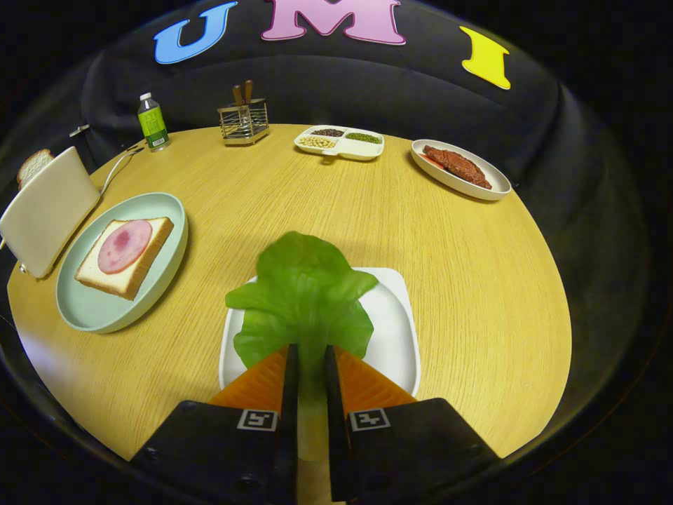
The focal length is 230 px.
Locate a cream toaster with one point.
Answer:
(48, 210)

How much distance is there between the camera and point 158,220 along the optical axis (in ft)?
0.660

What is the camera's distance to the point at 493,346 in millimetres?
162

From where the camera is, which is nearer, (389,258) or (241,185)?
(389,258)

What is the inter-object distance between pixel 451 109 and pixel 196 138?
27.10 inches

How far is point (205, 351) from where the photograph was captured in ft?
0.475

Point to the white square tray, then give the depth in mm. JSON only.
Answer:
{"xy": [396, 330], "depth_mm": 167}

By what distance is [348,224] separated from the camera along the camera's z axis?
0.830 ft

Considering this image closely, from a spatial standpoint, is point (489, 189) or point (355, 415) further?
point (489, 189)

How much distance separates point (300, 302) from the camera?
0.162 meters

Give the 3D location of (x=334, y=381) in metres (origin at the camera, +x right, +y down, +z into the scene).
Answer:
(0.000, 0.073, 0.098)

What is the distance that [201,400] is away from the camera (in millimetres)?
115

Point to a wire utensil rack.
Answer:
[243,120]

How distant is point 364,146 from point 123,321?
450 mm

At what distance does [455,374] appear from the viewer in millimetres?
145

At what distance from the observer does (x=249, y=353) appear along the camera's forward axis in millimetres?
137

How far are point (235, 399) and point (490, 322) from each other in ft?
0.730

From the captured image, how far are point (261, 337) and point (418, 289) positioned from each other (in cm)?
14.3

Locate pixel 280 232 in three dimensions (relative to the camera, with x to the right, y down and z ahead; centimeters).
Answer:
(-5.8, -2.5, 23.7)

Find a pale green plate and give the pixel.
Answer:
(98, 311)

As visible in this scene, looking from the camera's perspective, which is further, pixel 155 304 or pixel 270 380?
pixel 155 304

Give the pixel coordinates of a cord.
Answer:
(108,181)

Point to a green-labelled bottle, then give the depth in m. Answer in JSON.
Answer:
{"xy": [153, 123], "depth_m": 0.344}
